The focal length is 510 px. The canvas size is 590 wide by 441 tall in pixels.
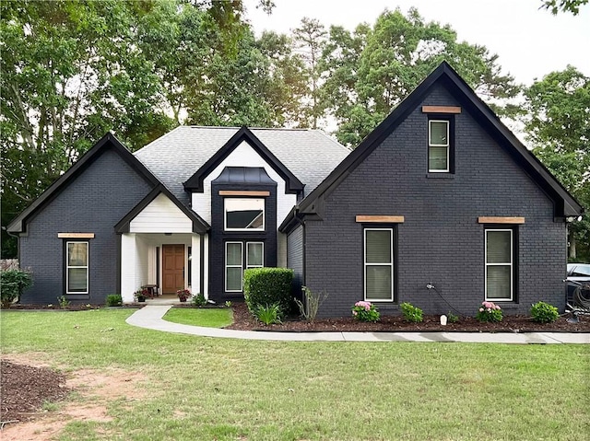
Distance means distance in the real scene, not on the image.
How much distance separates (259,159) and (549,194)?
9973mm

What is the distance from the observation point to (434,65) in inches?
1238

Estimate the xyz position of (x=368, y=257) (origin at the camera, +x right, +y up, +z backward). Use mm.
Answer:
(1914, -963, -13430)

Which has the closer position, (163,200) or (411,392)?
(411,392)

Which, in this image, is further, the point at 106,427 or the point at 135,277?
the point at 135,277

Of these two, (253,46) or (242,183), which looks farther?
(253,46)

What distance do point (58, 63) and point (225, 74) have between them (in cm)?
1948

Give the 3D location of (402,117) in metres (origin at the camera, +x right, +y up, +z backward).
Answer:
(2.83, 2.72, -13.54)

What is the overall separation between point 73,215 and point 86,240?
3.29ft

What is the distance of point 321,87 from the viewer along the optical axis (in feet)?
118

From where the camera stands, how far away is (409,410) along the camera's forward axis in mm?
5840

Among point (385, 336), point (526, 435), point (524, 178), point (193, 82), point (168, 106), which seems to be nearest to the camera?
point (526, 435)

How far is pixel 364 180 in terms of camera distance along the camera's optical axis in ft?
44.1

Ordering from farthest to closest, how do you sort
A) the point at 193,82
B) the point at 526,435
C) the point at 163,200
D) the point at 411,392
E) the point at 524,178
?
the point at 193,82, the point at 163,200, the point at 524,178, the point at 411,392, the point at 526,435

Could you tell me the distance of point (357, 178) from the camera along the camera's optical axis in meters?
13.4

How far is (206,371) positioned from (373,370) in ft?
8.24

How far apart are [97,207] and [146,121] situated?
11.8m

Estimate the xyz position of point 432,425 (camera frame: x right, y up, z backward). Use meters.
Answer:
(1.43, -2.13, -5.34)

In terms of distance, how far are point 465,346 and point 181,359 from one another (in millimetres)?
5296

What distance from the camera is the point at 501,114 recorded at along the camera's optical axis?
119ft

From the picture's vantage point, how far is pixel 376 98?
108ft

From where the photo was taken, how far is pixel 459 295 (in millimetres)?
13344

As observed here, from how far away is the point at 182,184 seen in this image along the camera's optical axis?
1955cm
